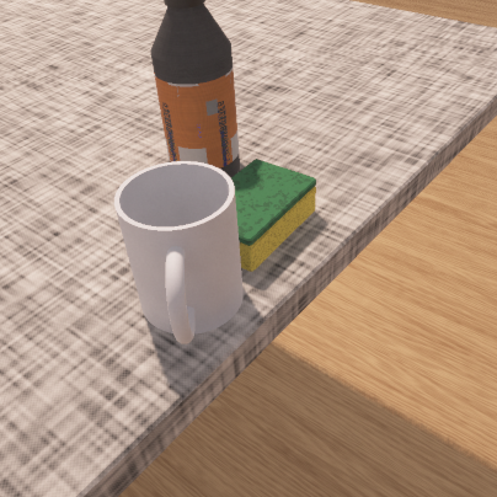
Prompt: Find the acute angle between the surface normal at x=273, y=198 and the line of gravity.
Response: 0 degrees.

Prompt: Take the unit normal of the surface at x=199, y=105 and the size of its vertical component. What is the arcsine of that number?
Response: 0 degrees.

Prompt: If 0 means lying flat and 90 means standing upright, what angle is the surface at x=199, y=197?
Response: 90 degrees.

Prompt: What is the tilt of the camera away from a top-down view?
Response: 50 degrees.

